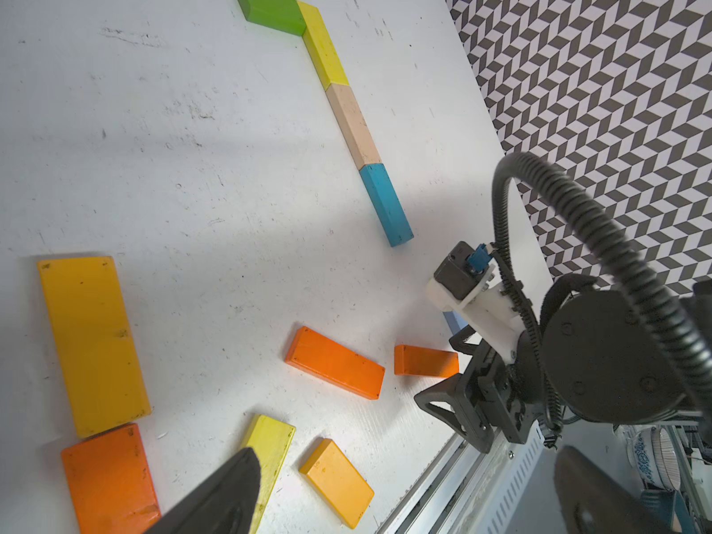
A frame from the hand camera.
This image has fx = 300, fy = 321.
From where this photo was taken, how far away is the point at x=64, y=452? Answer in a sentence.
From the viewpoint of this photo, the point at x=64, y=452 is 6.7 inches away.
Based on this photo, what's the distance between the point at x=220, y=386 and the point at x=107, y=414? Answer in a sentence.
Between the point at x=220, y=386 and the point at x=107, y=414, the distance is 2.3 inches.
For my depth test, please say which of the point at x=220, y=386 and the point at x=403, y=382 is the farther object. Answer in a sentence.
Depth comparison of the point at x=220, y=386 and the point at x=403, y=382: the farther is the point at x=403, y=382.
Identify the one closer to the camera: the point at x=55, y=259 or the point at x=531, y=127. Answer in a sentence.
The nearer to the camera, of the point at x=55, y=259 and the point at x=531, y=127, is the point at x=55, y=259.
Measured from the camera, is the point at x=620, y=102 farther than the point at x=107, y=414? (Y/N)
Y
